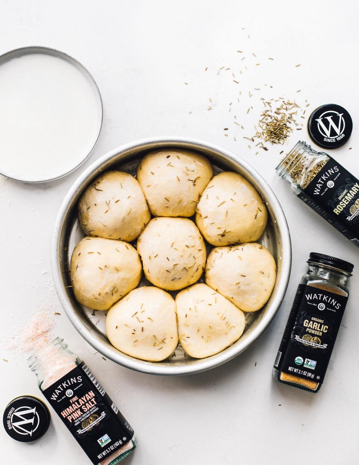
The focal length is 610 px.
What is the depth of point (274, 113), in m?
0.635
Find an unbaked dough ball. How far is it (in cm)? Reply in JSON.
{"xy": [206, 321], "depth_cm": 57.8}
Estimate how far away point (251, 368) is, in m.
0.631
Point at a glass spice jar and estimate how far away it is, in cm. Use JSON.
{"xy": [313, 323], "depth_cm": 58.5}
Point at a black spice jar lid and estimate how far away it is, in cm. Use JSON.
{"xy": [331, 262], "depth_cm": 58.4}
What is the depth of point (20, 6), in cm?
63.1
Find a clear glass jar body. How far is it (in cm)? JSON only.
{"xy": [320, 282], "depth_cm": 59.0}
